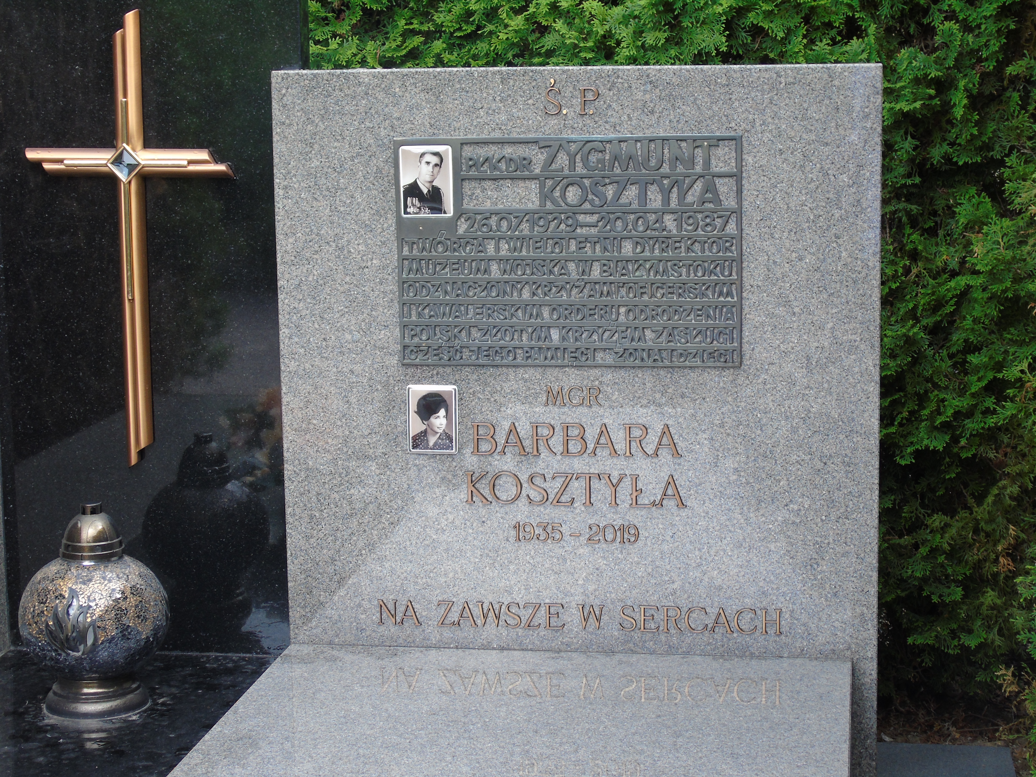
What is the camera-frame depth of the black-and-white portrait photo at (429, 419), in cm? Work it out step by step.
Opposite edges: (432, 385), (432, 453)
True size across the view ≈ 10.7 cm
Size in pixels = 453 - 385 = 68 px
Focal length ≈ 2120 px
Distance = focal length * true size / size in pixels = 2120 * 10.7 / 68 = 333.6 cm
